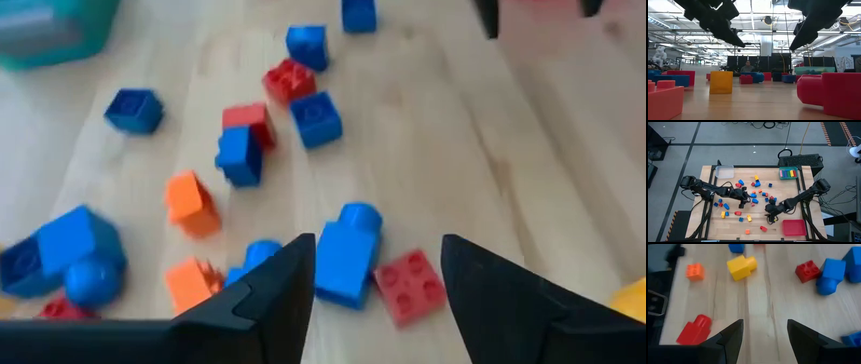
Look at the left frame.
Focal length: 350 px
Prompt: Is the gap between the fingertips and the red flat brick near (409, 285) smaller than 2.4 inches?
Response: No

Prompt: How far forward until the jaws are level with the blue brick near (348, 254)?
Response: 7.3 centimetres in the pointing direction.

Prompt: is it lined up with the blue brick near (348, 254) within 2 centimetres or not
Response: No

